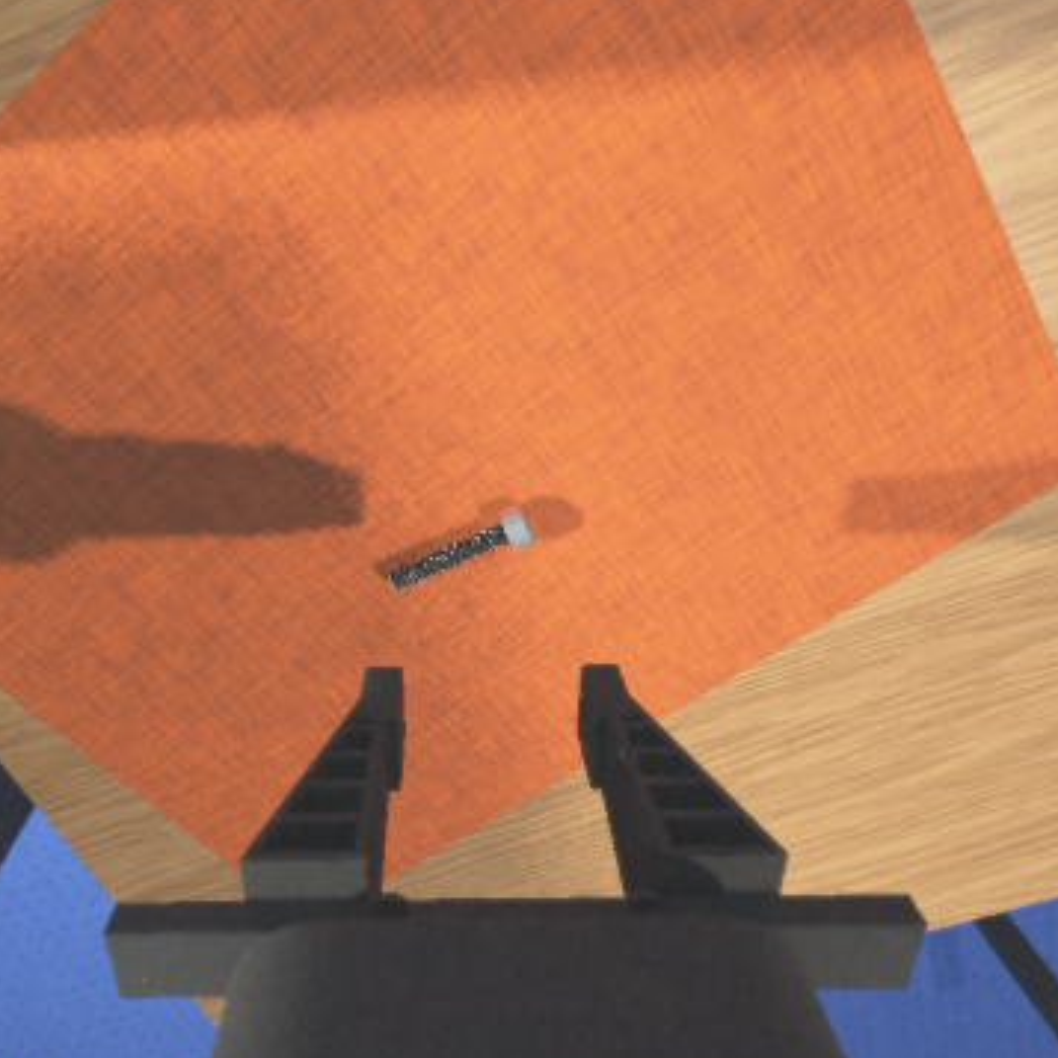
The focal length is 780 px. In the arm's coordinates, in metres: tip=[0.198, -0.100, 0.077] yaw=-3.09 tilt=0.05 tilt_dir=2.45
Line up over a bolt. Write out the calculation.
Bolt: pixel (469, 549)
Going straight down, the gripper lands at: (463, 503)
Gap right in the image: about 0.001 m
Gap up in the image: about -0.012 m
Image right, in the arm's axes = (cos(yaw), sin(yaw)) = (cos(-3.09), sin(-3.09)) = (-0.999, -0.052)
Image up, in the arm's axes = (-sin(yaw), cos(yaw)) = (0.052, -0.999)
Move = gap right * image right + gap up * image up = 0.001 * (-0.999, -0.052) + (-0.012) * (0.052, -0.999) = (-0.002, 0.012) m
New position = tip + move = (0.198, -0.100) + (-0.002, 0.012) = (0.196, -0.088) m
Length of the move = sqrt((-0.002)^2 + 0.012^2) = 0.012 m
Lined up to begin with (within 0.02 m)? 0.012 < 0.02, so yes
